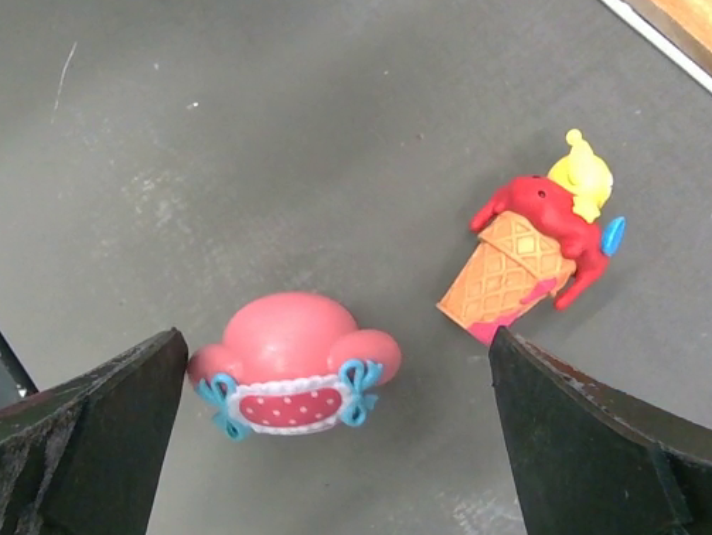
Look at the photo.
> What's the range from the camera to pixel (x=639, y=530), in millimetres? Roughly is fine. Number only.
76
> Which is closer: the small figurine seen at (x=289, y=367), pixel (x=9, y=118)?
small figurine seen at (x=289, y=367)
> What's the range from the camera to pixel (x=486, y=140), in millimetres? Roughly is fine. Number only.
206
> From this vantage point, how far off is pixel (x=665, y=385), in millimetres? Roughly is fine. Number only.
194
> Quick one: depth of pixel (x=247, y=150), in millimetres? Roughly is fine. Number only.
203
